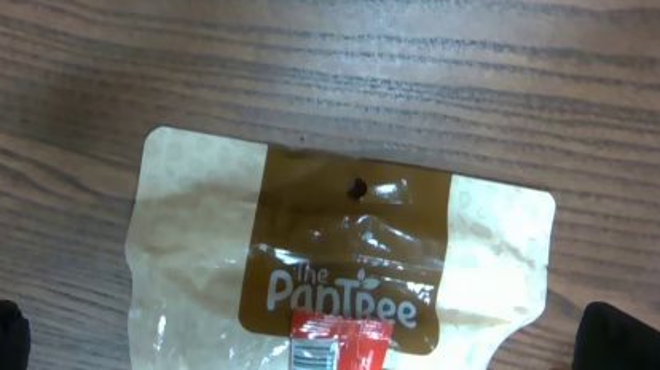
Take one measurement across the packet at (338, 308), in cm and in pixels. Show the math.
Physical size ≈ 13.9 cm
Edge pixels: (132, 276), (507, 335)
Size in pixels = √((507 − 132)² + (335 − 276)²) = 380 px
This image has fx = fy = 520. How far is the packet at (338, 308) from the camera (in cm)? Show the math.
Depth = focal length × physical size ÷ size in pixels = 520 × 13.9 ÷ 380 = 19.0 cm
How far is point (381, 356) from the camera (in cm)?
17.4
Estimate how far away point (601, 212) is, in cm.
20.4
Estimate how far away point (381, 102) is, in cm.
18.9
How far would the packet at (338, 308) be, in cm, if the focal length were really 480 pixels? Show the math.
Depth = focal length × physical size ÷ size in pixels = 480 × 13.9 ÷ 380 = 17.6 cm
